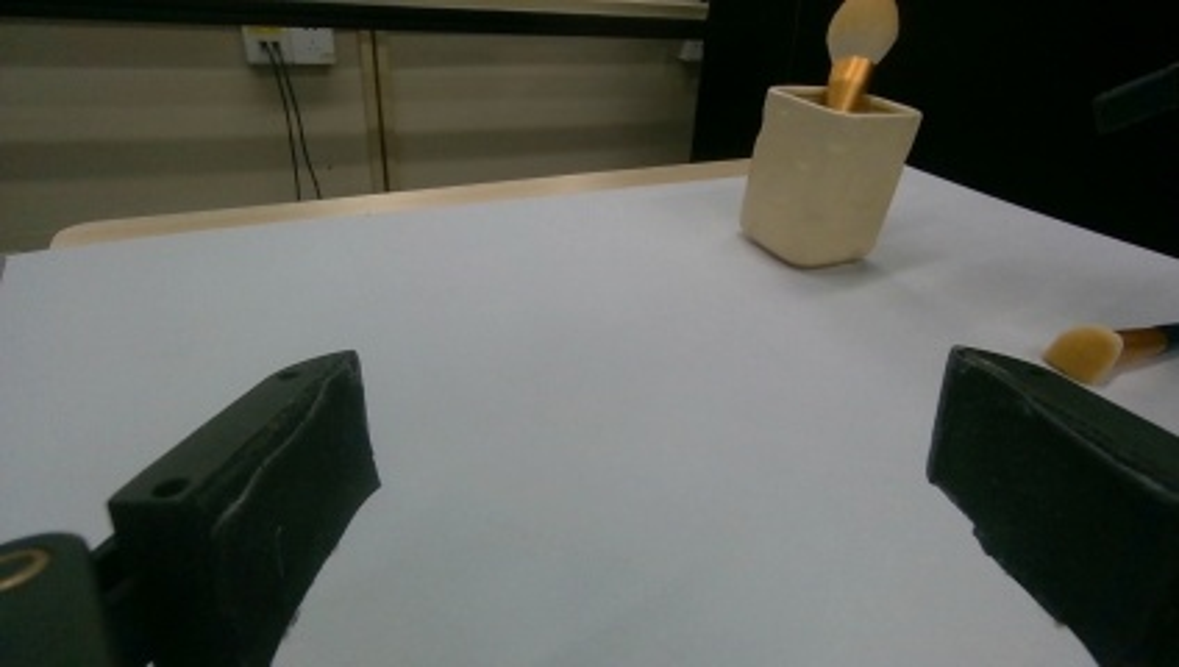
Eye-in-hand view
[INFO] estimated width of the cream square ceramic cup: 0.10 m
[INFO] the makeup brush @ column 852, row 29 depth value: 0.41 m
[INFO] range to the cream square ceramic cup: 0.38 m
